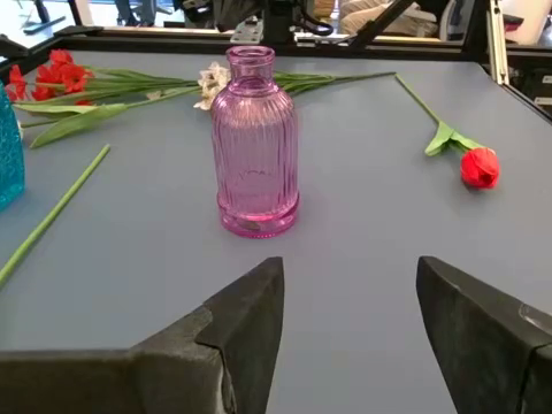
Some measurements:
Q1. State the lateral offset of the pink vase at (252, 145) with respect to the gripper tips.
A1. Left: 5.3 cm

Q2. find the forward offset of the pink vase at (252, 145) from the fingertips along the gripper's pointing direction
A2. 15.0 cm

